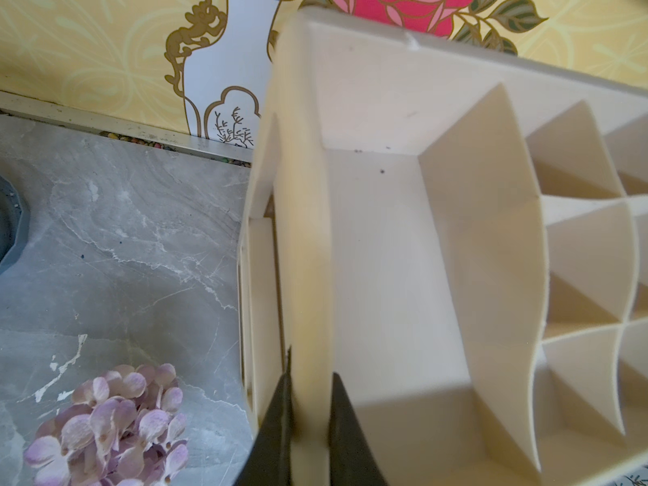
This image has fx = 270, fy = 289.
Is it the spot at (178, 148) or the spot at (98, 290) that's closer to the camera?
the spot at (98, 290)
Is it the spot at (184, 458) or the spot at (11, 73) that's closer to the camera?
the spot at (184, 458)
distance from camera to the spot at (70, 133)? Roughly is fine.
30cm
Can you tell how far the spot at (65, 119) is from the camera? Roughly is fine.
30cm
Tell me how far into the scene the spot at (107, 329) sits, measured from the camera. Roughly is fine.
27cm
